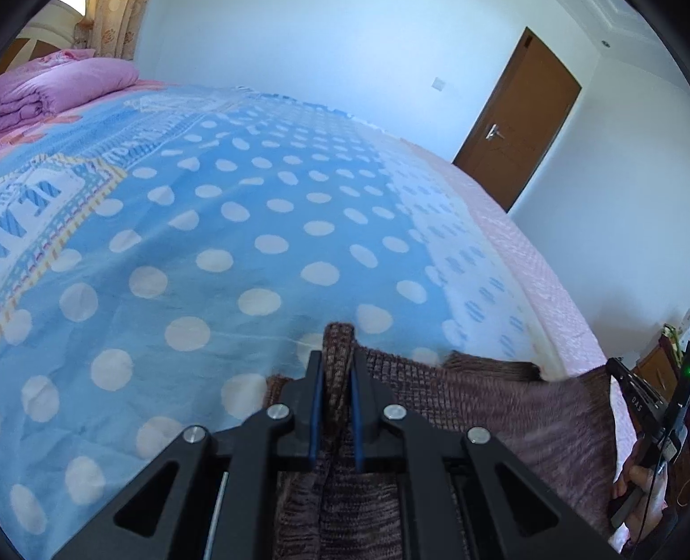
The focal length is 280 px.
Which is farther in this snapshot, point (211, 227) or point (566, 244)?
point (566, 244)

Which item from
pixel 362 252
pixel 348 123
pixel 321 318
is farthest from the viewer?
pixel 348 123

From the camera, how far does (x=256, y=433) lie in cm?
6.4

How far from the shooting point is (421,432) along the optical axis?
2.64 inches

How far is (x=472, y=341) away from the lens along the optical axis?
247 millimetres

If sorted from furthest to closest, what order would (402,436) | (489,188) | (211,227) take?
(489,188) → (211,227) → (402,436)

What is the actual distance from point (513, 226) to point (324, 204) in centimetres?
70.0

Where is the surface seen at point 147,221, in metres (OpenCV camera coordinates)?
(-0.178, -0.056, 0.198)

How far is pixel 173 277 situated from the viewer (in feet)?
0.574

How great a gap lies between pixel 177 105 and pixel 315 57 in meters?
1.466

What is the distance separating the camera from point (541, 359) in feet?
0.926

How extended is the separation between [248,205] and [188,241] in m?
0.088

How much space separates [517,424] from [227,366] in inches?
9.06

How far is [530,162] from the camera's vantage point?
6.595 ft

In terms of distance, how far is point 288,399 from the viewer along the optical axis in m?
0.084

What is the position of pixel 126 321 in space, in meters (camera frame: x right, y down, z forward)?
(-0.141, 0.025, 0.135)

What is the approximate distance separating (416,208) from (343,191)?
0.136 m

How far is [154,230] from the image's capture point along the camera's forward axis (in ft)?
0.638

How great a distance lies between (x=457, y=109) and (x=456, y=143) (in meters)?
0.300

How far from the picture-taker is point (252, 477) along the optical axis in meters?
0.049

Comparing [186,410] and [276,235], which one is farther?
[276,235]

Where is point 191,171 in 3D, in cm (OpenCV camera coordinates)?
(-18.5, -13.4, 27.8)
